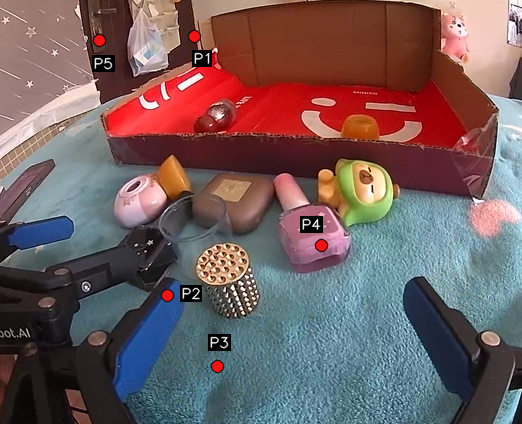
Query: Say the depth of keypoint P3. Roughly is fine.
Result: 114 mm.
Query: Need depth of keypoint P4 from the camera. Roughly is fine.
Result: 143 mm.
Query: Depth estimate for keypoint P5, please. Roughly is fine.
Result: 832 mm.
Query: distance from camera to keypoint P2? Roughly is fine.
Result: 99 mm.
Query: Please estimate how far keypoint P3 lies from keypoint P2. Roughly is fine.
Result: 45 mm.
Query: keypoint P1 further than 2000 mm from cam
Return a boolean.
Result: False
